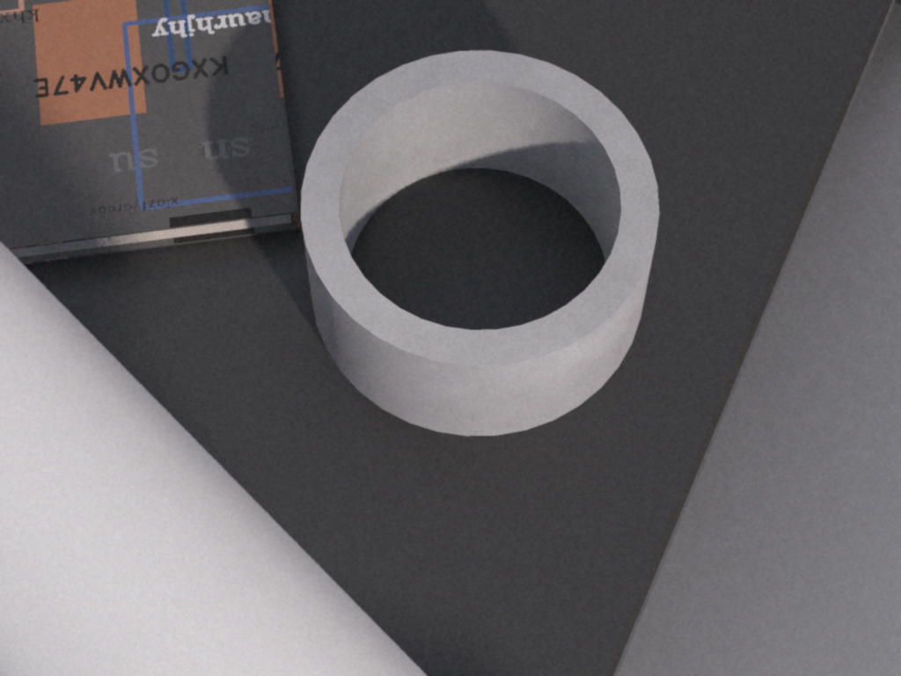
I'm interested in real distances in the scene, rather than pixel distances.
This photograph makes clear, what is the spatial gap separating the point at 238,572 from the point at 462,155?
1.141ft

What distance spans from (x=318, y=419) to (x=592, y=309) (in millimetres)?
89

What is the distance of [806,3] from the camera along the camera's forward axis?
63.9cm

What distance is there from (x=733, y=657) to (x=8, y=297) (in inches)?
37.78

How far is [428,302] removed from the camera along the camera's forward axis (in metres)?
0.595

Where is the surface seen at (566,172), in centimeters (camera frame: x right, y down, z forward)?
(3.3, -4.8, 59.7)

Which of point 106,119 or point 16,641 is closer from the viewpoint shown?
point 16,641

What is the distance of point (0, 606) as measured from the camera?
267mm

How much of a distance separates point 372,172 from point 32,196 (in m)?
0.099

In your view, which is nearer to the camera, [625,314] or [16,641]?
[16,641]

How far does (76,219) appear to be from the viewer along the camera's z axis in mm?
593

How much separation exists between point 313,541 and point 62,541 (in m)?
0.302

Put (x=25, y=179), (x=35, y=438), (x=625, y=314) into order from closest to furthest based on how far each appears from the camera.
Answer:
(x=35, y=438), (x=625, y=314), (x=25, y=179)

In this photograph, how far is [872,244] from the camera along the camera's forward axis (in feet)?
4.272

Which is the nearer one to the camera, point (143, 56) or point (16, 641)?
point (16, 641)

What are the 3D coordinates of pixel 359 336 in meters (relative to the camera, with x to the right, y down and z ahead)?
(-0.024, 0.000, 0.547)

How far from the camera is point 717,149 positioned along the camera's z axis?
61.7 centimetres

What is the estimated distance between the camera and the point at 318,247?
54.9cm

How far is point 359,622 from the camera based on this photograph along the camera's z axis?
280 millimetres

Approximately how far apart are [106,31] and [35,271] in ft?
0.255

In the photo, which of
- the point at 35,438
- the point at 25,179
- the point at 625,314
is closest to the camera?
the point at 35,438

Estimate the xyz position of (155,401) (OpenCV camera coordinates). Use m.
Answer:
(-0.041, 0.009, 0.283)

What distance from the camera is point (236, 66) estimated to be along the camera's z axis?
2.019 feet
